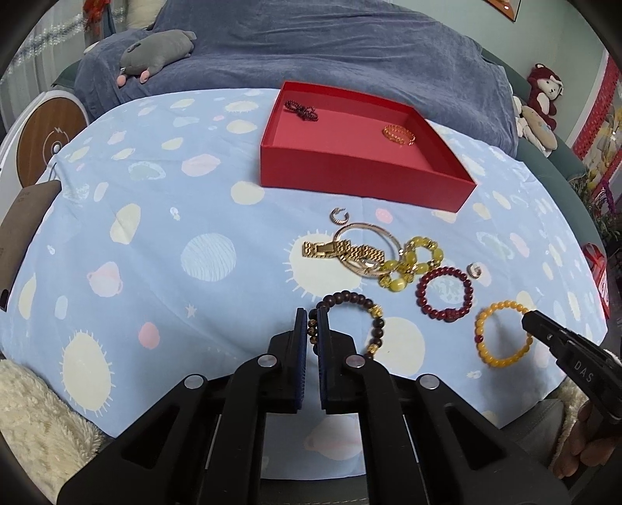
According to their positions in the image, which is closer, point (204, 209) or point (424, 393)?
point (424, 393)

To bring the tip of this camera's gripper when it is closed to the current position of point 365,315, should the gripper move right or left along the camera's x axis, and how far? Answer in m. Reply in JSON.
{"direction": "right", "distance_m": 0.041}

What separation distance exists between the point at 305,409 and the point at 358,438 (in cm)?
4.1

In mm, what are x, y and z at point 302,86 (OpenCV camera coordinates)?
(-15, -282, 337)

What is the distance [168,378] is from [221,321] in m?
0.057

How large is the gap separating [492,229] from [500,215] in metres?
0.061

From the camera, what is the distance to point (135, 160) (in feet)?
0.788

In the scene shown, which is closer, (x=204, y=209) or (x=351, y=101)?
(x=204, y=209)

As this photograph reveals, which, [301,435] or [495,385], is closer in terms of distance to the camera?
[301,435]

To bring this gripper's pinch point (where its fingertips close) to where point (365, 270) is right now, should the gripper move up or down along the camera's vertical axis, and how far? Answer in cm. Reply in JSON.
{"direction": "up", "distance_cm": 2.0}

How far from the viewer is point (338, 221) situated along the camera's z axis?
219mm

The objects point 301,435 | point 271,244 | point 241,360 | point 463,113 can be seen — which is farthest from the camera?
point 463,113

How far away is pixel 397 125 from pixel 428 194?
0.783ft

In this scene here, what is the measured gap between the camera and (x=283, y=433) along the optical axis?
0.116 metres

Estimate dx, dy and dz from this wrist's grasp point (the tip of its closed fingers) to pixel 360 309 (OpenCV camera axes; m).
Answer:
(0.037, 0.008, 0.043)

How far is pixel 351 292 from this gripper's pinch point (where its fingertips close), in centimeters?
6.0

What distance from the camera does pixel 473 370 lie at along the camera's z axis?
0.151m

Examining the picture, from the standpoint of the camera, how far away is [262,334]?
0.152 m

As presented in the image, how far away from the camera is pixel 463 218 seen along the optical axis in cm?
26.0

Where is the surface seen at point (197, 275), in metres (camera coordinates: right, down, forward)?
(-0.087, 0.018, 0.169)

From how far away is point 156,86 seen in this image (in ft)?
2.091

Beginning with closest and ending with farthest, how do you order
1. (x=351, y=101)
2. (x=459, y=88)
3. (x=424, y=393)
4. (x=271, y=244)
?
(x=424, y=393) < (x=271, y=244) < (x=351, y=101) < (x=459, y=88)

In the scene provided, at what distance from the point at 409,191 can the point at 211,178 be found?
0.214 metres

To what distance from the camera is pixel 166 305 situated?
0.493 ft

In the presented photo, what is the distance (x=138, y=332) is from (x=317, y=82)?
0.927m

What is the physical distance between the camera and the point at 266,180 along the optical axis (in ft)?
0.742

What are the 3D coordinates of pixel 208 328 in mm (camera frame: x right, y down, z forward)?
(-70, 52, 148)
